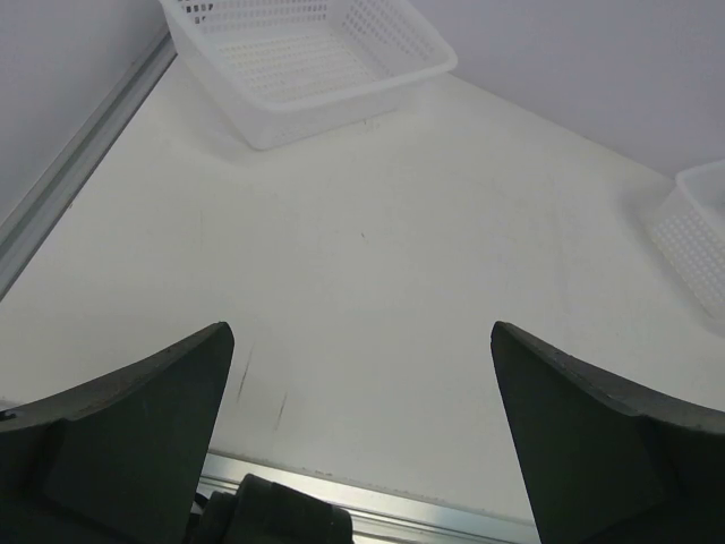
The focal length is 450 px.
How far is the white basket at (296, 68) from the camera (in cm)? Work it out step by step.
Physical span ≈ 30.3 cm
Opposite edges: (195, 74), (438, 74)
Span in the image = 438 - 195 = 243 px
Distance from the camera = focal length × physical span / span in the image = 450 × 30.3 / 243 = 56.1 cm
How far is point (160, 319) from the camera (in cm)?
39.4
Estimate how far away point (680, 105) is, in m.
0.796
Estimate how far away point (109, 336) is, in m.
0.372
